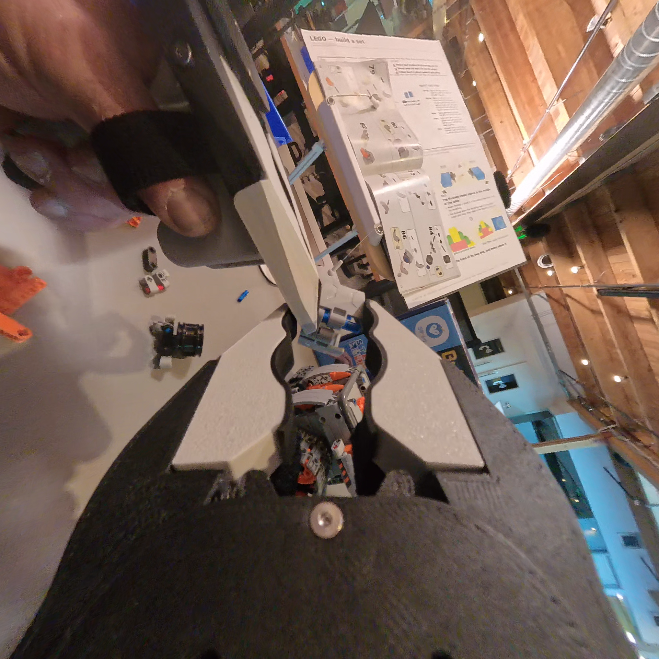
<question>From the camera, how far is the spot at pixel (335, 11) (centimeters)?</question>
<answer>390.0 cm</answer>
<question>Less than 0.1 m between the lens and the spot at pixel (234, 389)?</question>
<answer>yep</answer>
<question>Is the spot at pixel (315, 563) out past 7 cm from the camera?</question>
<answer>nope</answer>
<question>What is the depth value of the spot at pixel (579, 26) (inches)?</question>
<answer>128.6 in</answer>
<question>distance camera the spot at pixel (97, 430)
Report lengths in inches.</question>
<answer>7.1 in</answer>
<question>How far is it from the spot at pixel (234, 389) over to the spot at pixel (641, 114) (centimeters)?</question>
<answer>283.5 cm</answer>
